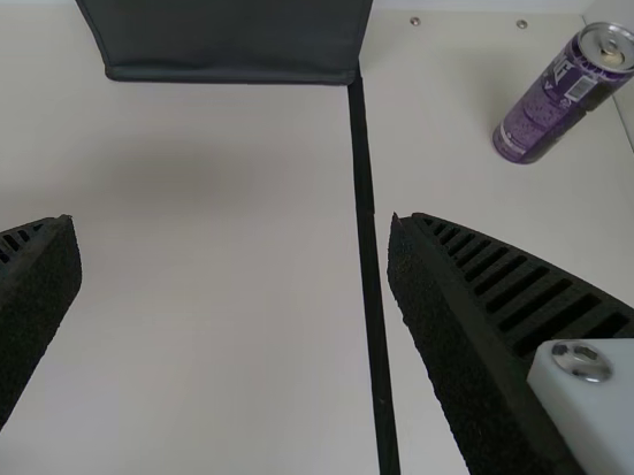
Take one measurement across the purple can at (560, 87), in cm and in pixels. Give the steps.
True size ≈ 5.3 cm
Edge pixels: (545, 70), (584, 114)
Size in the image = √((584 − 545)² + (114 − 70)²) = 59 px
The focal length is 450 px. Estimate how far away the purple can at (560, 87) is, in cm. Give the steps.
Depth = focal length × true size ÷ size in the image = 450 × 5.3 ÷ 59 = 40.4 cm
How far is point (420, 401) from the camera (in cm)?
39.6
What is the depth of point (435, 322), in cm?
8.7
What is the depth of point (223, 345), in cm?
41.2
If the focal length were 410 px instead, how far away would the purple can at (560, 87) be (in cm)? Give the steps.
Depth = focal length × true size ÷ size in the image = 410 × 5.3 ÷ 59 = 36.8 cm
